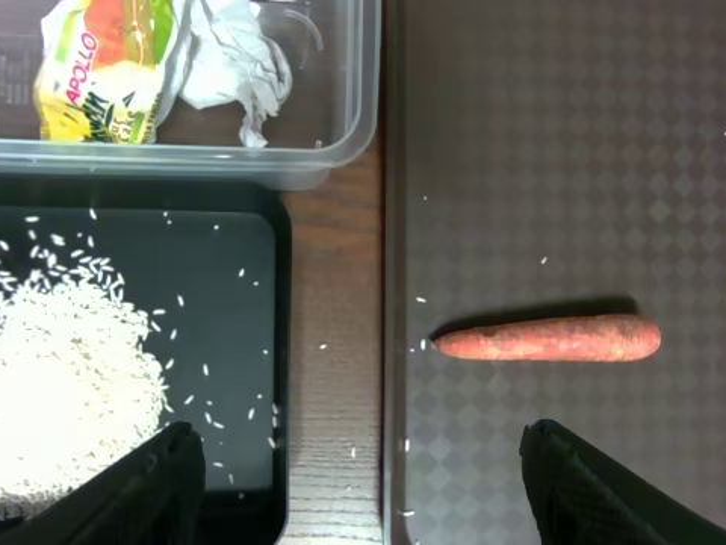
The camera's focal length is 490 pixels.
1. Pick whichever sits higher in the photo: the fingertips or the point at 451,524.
The fingertips.
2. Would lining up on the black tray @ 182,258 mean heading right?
No.
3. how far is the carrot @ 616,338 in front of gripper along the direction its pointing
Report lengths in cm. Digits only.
16
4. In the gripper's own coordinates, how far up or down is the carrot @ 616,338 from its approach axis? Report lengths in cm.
down: 8
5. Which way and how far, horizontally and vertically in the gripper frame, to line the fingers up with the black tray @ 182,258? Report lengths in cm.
left: 10, down: 4
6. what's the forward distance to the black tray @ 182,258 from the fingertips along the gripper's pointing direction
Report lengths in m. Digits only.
0.18
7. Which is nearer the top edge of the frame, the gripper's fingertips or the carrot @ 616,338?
The carrot @ 616,338.
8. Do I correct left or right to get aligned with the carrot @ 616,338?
right
